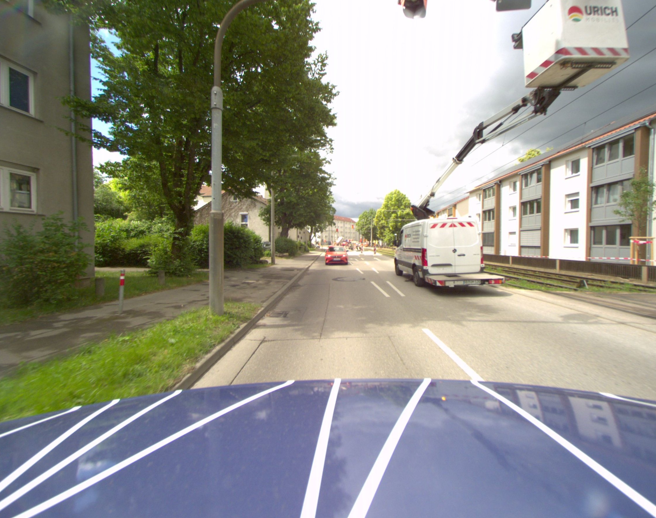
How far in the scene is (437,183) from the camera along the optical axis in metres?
9.07

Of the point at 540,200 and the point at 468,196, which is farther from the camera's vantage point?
the point at 468,196

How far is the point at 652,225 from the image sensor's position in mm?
13756

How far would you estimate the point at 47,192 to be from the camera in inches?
303

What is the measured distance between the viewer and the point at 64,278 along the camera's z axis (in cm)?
569

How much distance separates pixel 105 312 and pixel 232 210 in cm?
2986

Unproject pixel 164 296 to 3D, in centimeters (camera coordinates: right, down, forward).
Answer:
(-469, 107, 793)

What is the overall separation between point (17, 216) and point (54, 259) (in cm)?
325

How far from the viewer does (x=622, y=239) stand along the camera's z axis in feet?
54.3

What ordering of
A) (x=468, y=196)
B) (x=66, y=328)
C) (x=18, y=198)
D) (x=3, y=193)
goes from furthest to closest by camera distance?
(x=468, y=196)
(x=18, y=198)
(x=3, y=193)
(x=66, y=328)

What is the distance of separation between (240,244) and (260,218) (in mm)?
19601

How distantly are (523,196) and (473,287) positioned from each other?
22994mm

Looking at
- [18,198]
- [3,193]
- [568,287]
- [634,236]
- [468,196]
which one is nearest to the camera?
[3,193]

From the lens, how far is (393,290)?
9143mm

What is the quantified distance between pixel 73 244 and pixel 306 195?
27.3 m

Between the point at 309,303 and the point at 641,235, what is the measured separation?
63.3 feet

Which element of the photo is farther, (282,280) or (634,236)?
(634,236)

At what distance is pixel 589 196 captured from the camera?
1690cm

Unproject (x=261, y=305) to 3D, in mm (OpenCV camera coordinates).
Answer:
(-1711, 1202, 7046)

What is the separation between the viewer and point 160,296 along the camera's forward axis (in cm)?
805

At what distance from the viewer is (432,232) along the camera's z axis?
813cm

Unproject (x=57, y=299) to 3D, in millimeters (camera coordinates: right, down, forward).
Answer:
(-5338, 786, 5528)

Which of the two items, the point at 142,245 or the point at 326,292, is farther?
the point at 142,245
